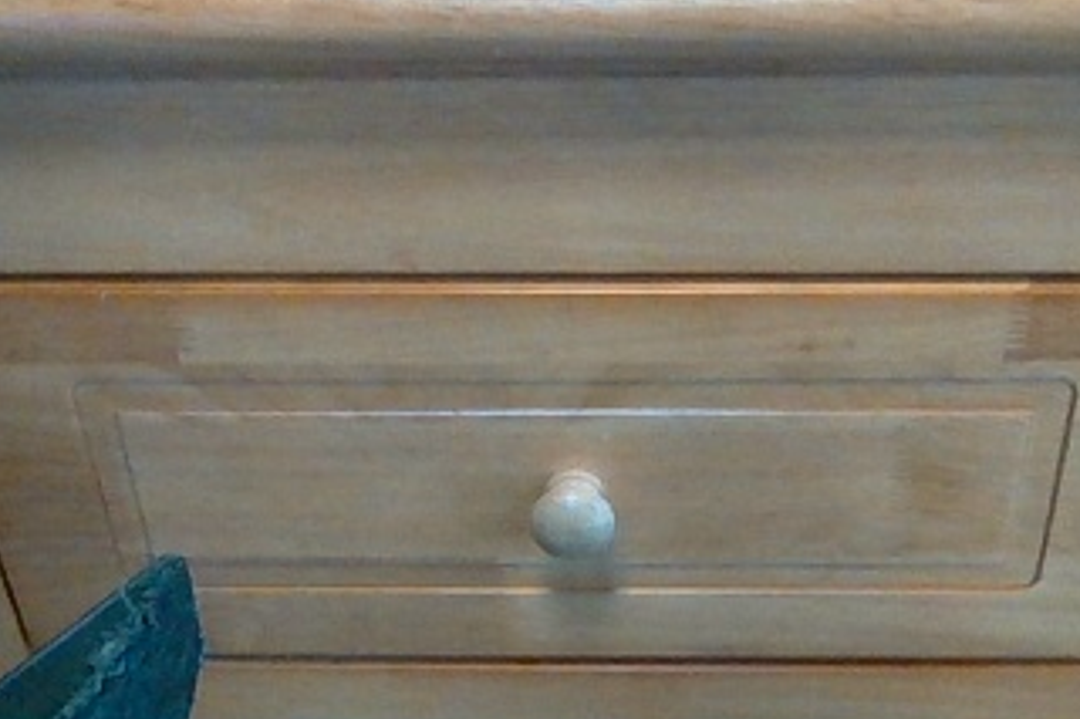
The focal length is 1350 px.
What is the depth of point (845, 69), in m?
0.333
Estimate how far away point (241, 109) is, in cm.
34.5
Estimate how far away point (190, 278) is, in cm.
37.8
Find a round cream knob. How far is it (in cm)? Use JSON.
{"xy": [572, 518], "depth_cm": 39.8}
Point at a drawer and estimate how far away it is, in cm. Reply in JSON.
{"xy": [386, 467], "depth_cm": 40.4}
